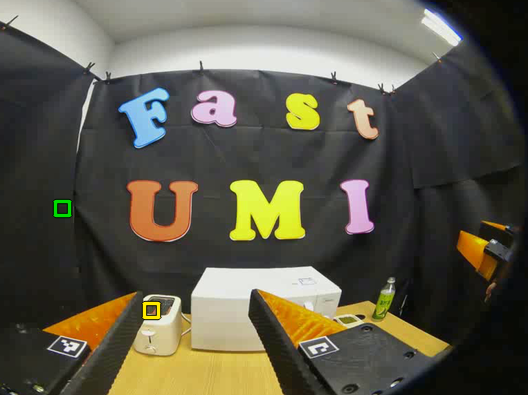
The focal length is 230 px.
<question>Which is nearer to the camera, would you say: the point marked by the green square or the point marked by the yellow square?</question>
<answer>point marked by the yellow square</answer>
